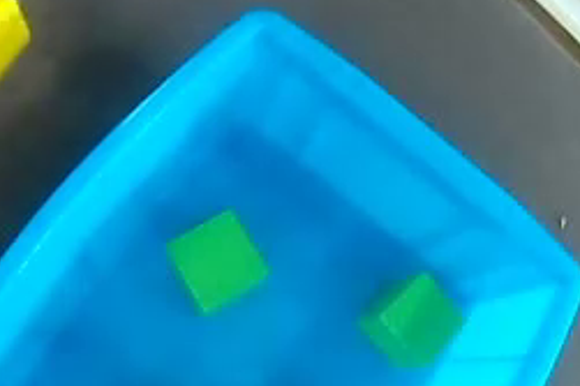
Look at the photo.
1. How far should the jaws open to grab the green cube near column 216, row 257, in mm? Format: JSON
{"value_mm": 29}
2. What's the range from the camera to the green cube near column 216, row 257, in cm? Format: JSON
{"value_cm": 17.3}
